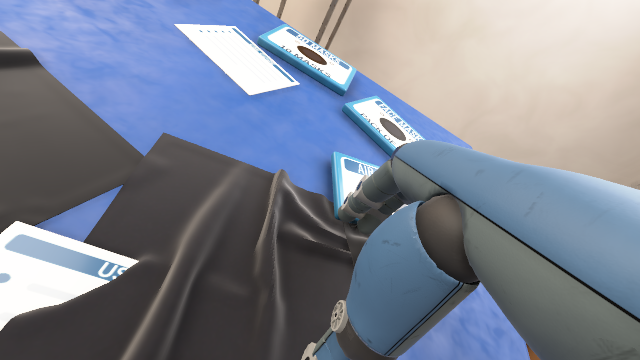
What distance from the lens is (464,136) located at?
2.041m

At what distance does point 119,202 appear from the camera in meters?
0.256

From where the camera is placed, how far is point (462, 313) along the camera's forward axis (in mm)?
368

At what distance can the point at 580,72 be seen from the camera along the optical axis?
5.214ft

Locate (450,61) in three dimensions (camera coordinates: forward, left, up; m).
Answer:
(1.764, -0.902, 0.819)

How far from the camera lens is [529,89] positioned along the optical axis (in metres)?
1.722

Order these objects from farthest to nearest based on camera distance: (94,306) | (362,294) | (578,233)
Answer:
(94,306)
(362,294)
(578,233)

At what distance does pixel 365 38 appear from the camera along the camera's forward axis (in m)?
1.837

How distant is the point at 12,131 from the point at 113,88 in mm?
118

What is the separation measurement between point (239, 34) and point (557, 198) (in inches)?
26.31

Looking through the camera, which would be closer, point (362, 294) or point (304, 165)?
point (362, 294)

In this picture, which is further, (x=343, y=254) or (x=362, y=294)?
(x=343, y=254)

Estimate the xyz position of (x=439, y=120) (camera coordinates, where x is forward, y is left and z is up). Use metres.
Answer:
(2.025, -0.948, 0.472)

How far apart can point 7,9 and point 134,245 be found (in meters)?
0.396

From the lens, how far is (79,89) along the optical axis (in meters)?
0.317

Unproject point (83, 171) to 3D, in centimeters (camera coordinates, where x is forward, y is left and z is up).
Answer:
(26.0, 24.1, 0.9)

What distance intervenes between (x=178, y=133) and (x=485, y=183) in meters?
0.358

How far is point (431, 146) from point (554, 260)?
3.79 inches

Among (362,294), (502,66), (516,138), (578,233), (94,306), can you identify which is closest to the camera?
(578,233)

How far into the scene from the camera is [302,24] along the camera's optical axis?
6.262ft

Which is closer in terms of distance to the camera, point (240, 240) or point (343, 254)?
point (240, 240)

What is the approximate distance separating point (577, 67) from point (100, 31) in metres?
2.315

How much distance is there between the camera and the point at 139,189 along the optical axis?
273 mm
